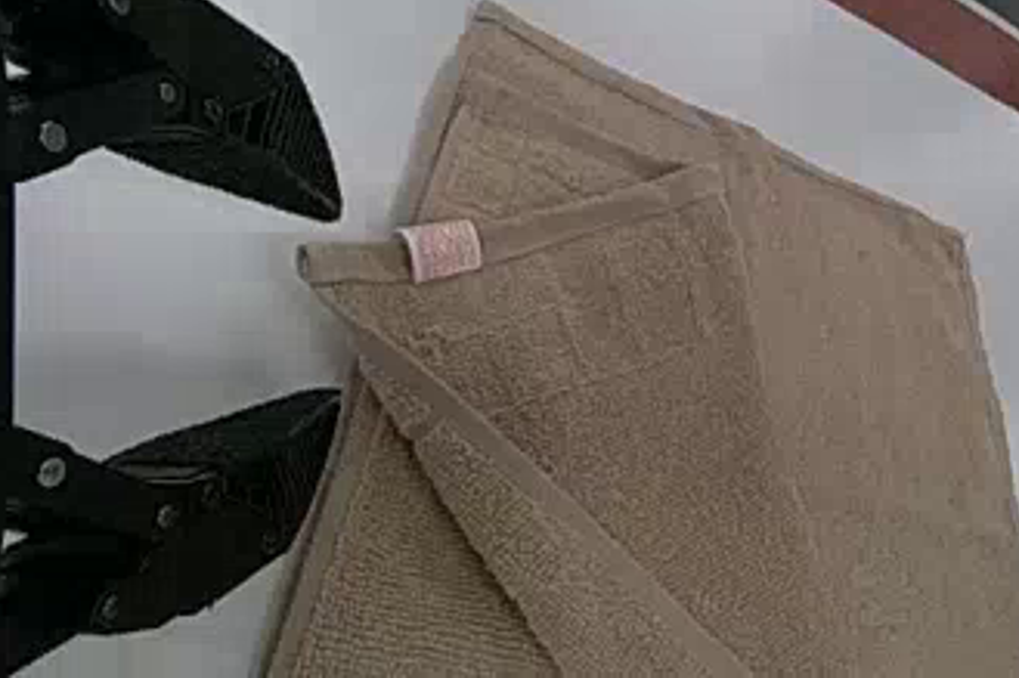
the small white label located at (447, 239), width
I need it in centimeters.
2.7
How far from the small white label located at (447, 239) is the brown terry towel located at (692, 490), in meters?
0.136
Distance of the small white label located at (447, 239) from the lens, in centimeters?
24.3
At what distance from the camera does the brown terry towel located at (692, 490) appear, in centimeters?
26.5
